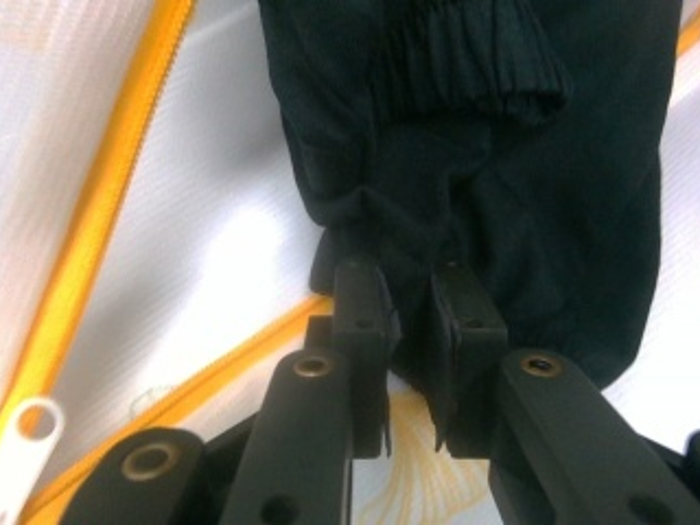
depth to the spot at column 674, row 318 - 13.8 centimeters.
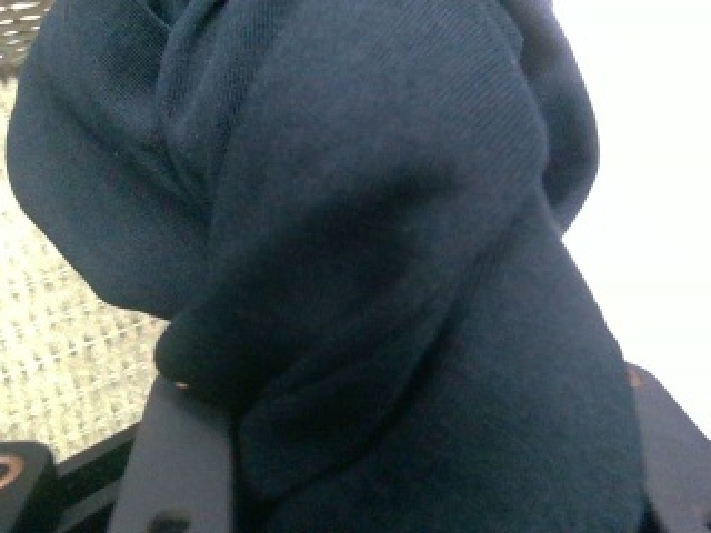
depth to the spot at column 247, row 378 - 7.1 centimeters.
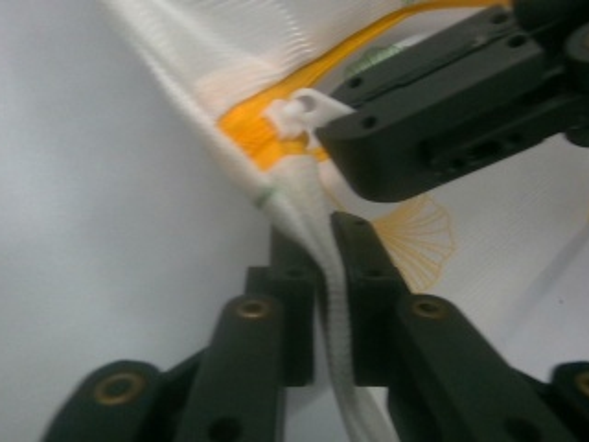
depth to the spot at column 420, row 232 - 16.1 centimeters.
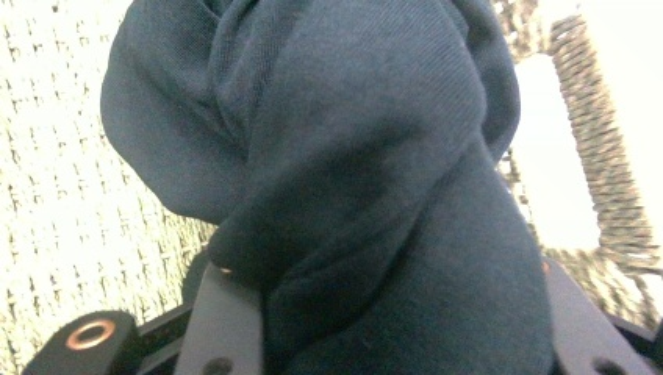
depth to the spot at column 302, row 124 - 6.1 centimeters.
